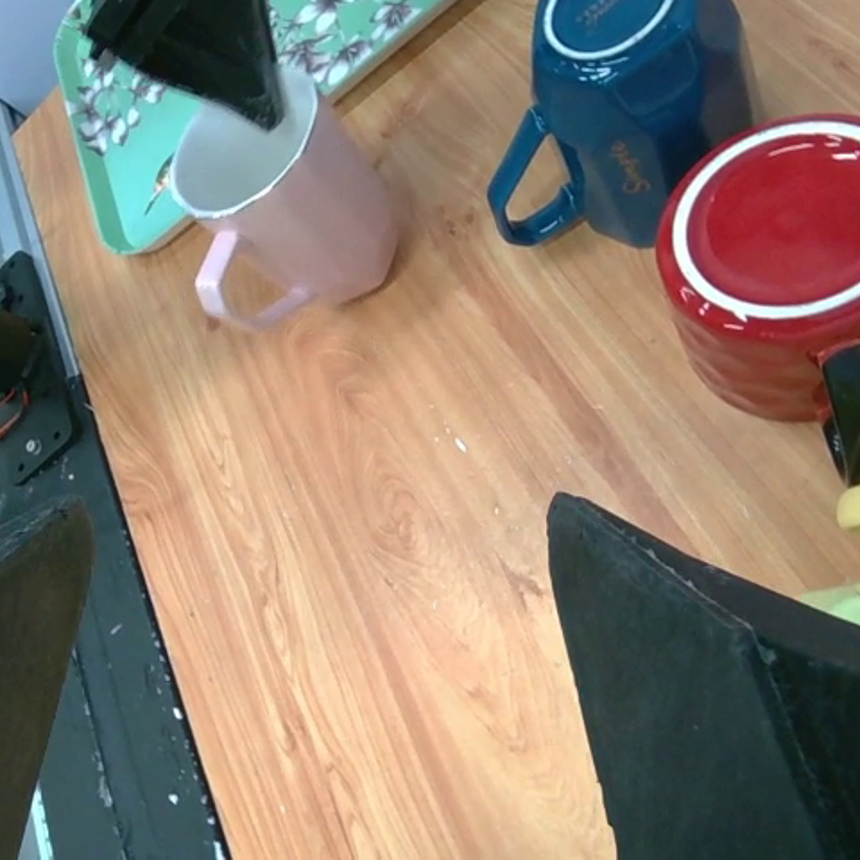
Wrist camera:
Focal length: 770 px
Tap the handle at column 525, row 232 on its left side, camera view. Does the handle end up farther or closer, relative to the red mug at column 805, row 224?
Answer:
closer
If you rotated the image a half turn, which side of the handle would the red mug be on, left or right?
Answer:
left
At a constant speed, which of the handle or the red mug would the camera reach later if heading straight for it?
Answer:
the handle
If a robot cleared objects in order of distance from the camera, nearest first, would the handle be cleared before the red mug?
Answer:
no
